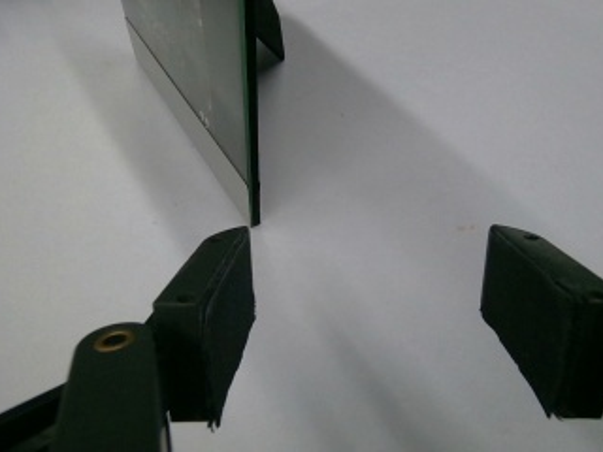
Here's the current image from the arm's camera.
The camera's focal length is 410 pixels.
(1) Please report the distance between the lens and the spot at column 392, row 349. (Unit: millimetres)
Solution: approx. 163mm
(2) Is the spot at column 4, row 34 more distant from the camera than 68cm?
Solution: nope
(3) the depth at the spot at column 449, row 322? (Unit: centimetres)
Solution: approx. 16.4cm
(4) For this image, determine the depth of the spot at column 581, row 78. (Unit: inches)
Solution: approx. 8.6in
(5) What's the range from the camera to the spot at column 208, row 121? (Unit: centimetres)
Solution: approx. 19.5cm
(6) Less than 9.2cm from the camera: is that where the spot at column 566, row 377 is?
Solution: yep
